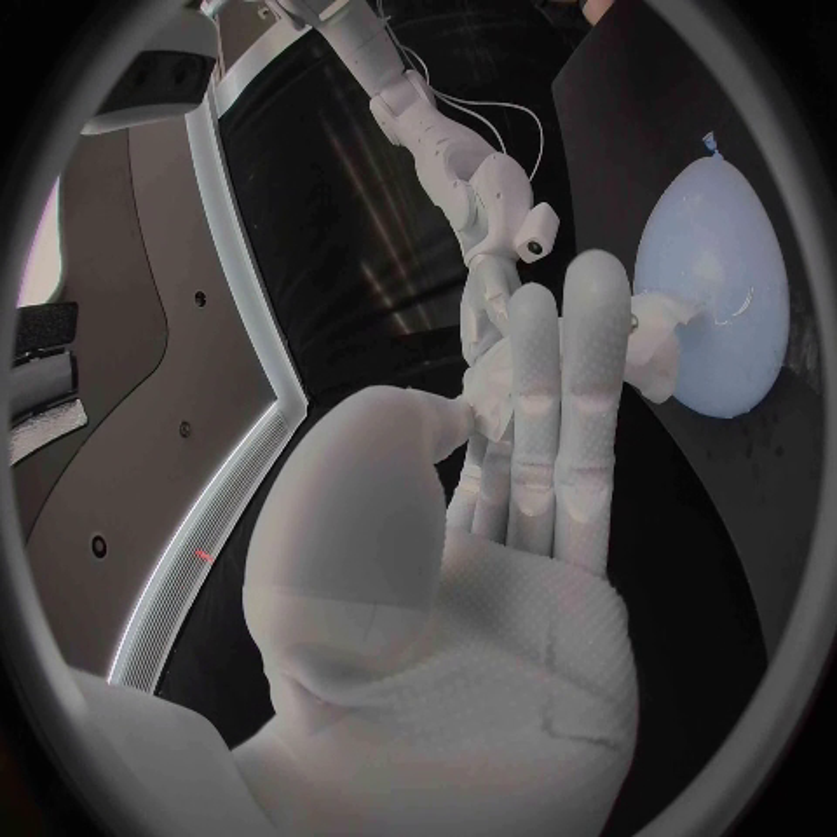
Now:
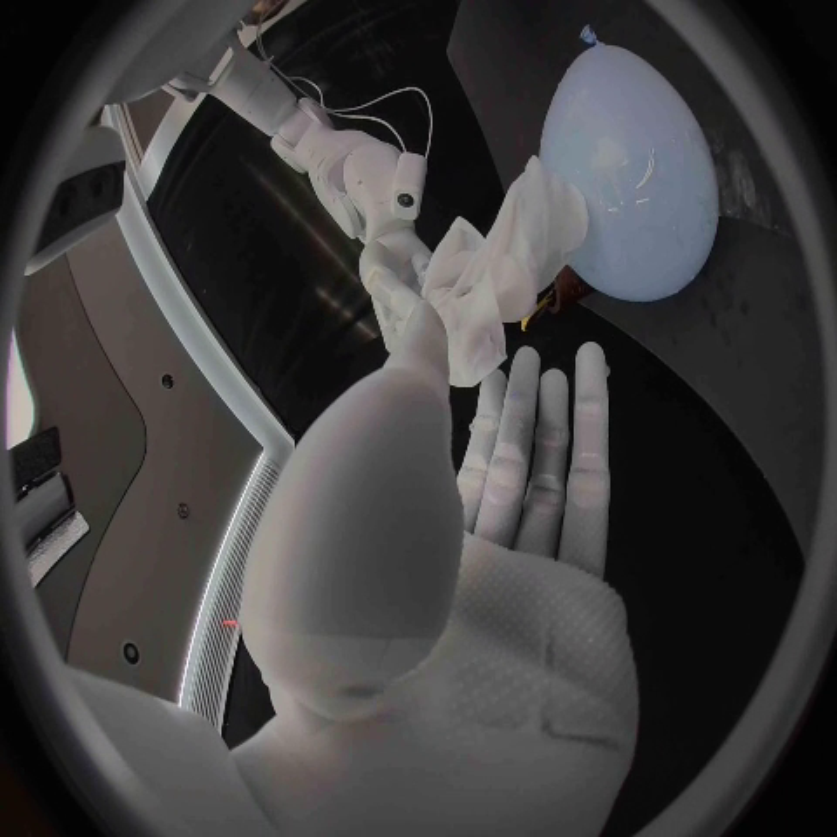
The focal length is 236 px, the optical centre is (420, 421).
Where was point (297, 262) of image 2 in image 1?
[353, 232]
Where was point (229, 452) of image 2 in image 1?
[243, 389]
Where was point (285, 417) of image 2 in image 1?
[304, 376]
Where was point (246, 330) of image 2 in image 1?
[288, 279]
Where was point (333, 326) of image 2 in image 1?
[370, 309]
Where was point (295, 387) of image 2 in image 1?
[322, 352]
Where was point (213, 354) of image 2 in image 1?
[250, 290]
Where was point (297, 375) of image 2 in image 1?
[326, 341]
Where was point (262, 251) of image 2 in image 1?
[322, 209]
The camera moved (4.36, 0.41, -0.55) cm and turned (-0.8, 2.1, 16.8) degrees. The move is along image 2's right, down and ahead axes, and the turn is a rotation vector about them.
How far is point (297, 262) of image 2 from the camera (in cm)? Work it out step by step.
Match in image 1: (353, 232)
Lens distortion: too large to triangulate
Estimated depth ≈ 100.7 cm
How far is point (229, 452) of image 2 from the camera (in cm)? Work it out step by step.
Match in image 1: (243, 389)
Lens distortion: too large to triangulate
Estimated depth ≈ 104.6 cm
